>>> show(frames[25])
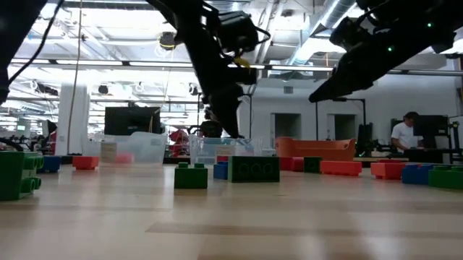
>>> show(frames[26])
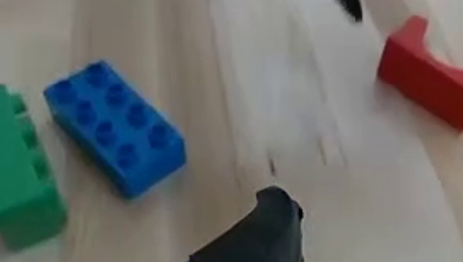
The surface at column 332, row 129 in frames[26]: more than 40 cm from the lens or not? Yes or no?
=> no
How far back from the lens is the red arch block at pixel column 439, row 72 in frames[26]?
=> 27.4 cm
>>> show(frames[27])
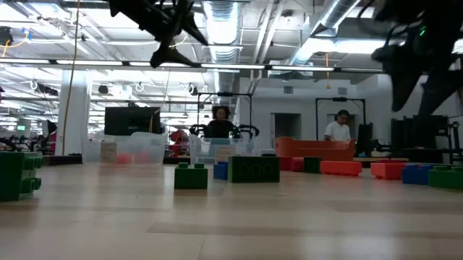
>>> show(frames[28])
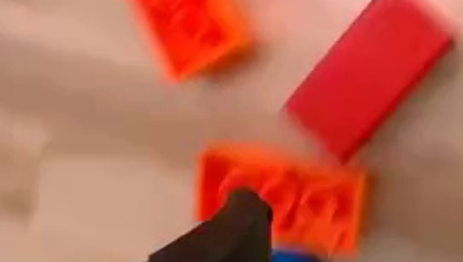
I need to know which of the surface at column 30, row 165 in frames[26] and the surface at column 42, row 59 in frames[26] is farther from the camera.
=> the surface at column 42, row 59 in frames[26]
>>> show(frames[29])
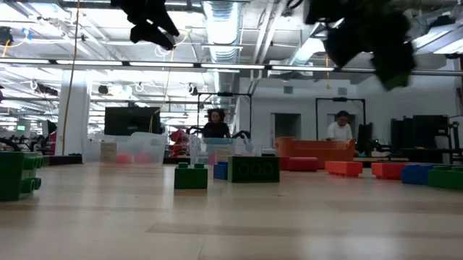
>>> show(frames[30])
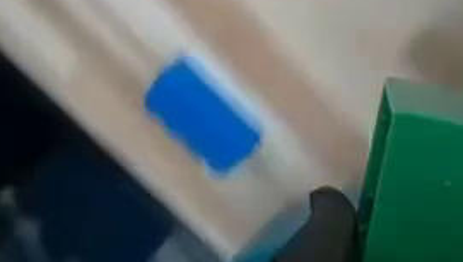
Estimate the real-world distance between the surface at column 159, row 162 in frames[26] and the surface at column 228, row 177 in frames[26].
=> 3.3 cm
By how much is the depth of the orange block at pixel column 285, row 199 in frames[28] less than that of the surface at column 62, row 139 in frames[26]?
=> 7.6 cm
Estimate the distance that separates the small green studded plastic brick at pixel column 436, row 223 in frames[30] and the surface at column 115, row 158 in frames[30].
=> 36.5 cm
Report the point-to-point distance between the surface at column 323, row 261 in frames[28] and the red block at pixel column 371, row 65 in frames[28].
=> 8.8 cm
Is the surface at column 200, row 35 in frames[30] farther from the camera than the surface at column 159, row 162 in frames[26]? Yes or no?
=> yes
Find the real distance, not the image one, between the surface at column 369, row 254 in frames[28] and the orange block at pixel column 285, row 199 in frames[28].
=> 4.3 cm
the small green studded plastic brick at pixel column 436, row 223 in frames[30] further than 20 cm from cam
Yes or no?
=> no
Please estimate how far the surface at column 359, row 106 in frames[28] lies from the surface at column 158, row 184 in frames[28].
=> 10.7 cm
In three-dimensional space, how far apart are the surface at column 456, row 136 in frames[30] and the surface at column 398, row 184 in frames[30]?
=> 1.1 cm
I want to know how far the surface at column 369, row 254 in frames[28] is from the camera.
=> 21.7 cm
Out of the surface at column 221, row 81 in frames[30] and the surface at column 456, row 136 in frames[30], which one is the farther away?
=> the surface at column 221, row 81 in frames[30]
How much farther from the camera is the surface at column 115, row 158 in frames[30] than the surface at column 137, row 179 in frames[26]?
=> 17.0 cm
